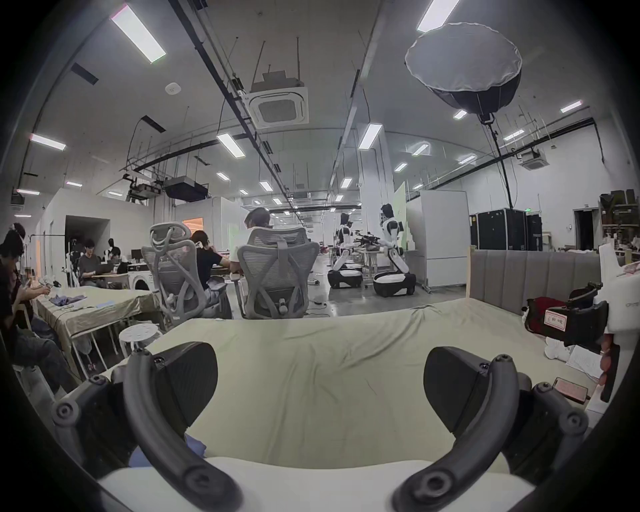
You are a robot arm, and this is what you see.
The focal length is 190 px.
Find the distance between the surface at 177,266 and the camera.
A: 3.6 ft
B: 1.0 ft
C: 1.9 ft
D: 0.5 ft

A: 3.6 ft

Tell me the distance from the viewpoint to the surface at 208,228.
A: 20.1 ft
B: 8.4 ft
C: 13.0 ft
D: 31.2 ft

A: 20.1 ft

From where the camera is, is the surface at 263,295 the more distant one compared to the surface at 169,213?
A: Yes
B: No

B: No

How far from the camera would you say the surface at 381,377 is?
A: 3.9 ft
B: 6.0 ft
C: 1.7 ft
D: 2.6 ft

C: 1.7 ft

